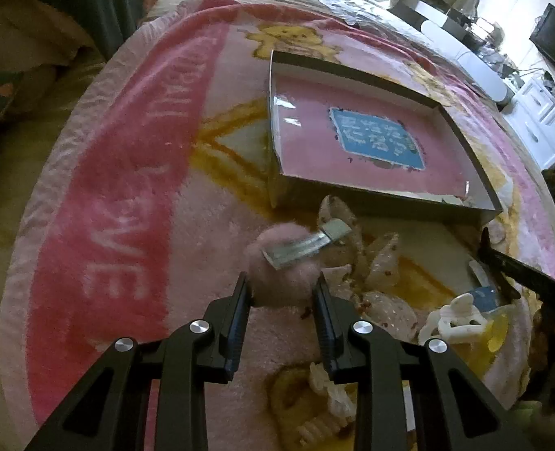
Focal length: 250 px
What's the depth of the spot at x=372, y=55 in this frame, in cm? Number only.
44.6
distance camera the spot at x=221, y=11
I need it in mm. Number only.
366
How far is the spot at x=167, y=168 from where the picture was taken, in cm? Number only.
19.9
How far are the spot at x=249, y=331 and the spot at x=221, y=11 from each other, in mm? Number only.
556
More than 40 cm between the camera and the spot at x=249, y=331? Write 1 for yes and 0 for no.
0
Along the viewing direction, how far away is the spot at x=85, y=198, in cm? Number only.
16.7
